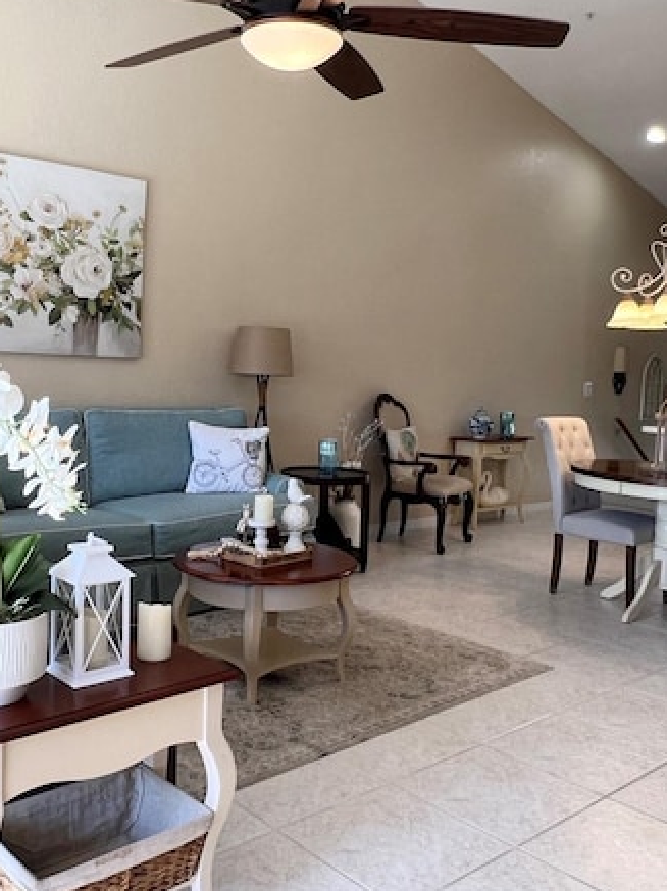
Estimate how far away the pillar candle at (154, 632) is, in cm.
181.5
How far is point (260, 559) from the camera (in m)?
3.176
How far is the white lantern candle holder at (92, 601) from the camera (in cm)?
172.9
